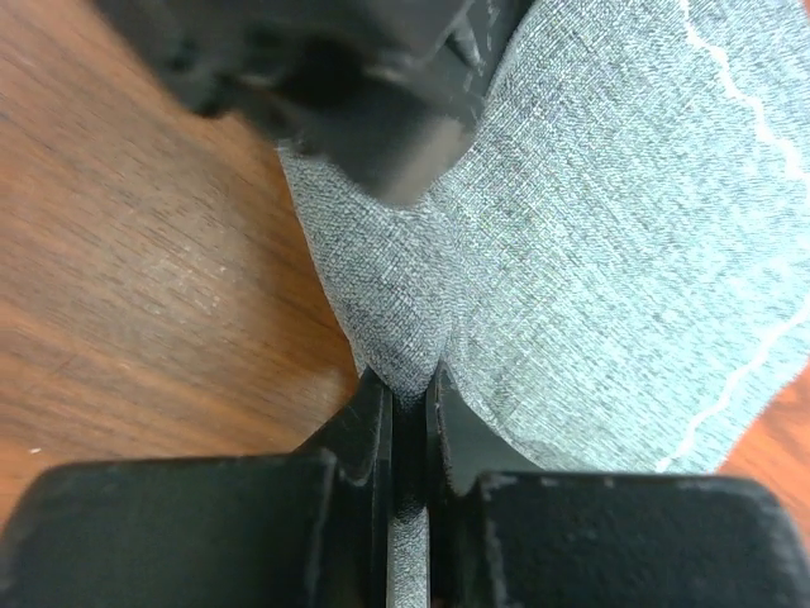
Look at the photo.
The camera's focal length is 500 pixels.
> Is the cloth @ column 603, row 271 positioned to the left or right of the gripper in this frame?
Going by the photo, right.
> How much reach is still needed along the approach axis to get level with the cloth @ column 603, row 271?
About 3.7 cm along the axis.
